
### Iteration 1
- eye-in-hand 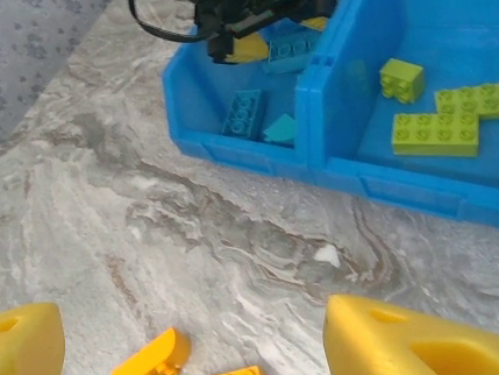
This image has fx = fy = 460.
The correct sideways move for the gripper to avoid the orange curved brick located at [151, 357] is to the right.
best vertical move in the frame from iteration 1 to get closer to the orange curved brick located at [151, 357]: down

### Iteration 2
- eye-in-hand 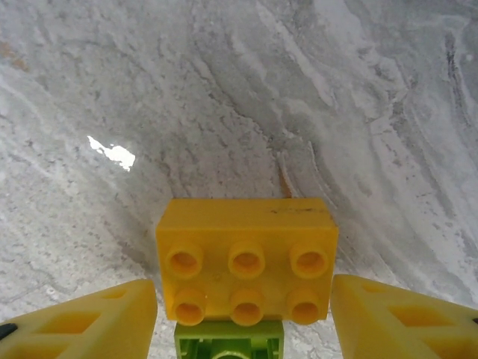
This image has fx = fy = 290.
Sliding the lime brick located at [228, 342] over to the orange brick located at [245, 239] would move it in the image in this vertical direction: up.
